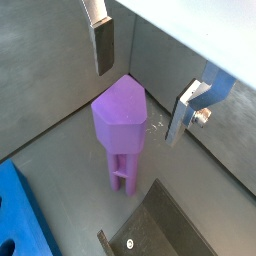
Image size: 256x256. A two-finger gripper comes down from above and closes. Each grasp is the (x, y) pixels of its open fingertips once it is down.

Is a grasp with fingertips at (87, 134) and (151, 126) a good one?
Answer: Yes

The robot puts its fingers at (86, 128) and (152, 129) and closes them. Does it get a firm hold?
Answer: Yes

